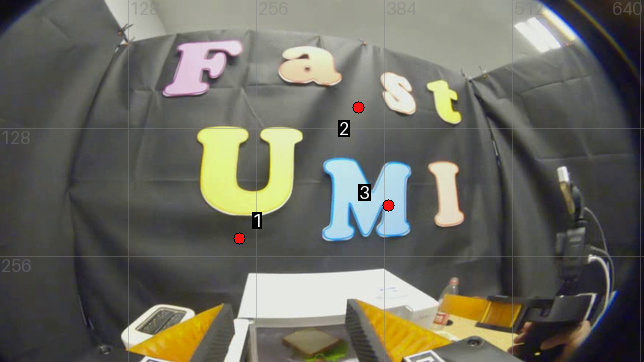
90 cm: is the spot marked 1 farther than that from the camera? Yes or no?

No.

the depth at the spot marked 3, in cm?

87.6 cm.

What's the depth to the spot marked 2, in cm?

89.7 cm.

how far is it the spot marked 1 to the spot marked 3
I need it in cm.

56.0 cm.

